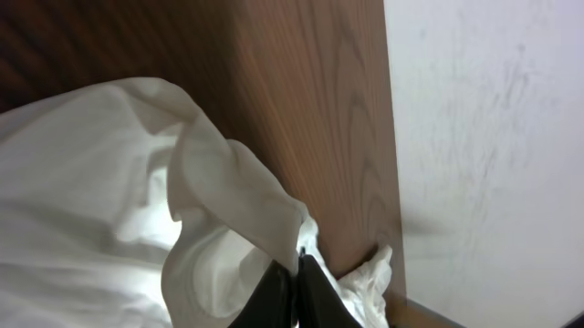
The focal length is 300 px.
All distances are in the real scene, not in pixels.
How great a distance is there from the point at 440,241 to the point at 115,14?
27.23 inches

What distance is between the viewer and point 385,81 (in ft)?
1.308

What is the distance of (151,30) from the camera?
148mm

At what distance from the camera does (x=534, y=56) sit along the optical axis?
0.999 ft

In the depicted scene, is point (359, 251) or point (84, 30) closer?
point (84, 30)

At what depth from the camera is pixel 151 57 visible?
151 millimetres

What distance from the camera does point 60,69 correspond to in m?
0.123

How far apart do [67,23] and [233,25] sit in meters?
0.089

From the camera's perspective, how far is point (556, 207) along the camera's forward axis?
0.420 meters

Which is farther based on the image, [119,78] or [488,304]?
[488,304]

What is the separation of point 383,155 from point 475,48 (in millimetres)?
192

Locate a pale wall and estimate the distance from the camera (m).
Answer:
(494, 137), 0.393 m

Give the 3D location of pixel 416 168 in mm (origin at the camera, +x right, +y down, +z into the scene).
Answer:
(215, 6, 519)

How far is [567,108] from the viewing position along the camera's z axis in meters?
0.324

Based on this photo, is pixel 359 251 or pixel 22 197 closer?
pixel 22 197

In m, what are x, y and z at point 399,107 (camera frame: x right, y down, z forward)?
(0.157, -0.085, 0.441)

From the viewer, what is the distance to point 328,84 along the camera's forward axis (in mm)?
288

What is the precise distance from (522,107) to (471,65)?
0.079 meters
